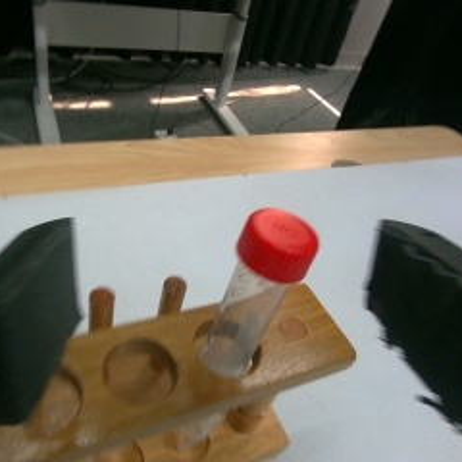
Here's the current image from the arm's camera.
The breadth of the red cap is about 1.9cm.
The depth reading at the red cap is 10.8cm.
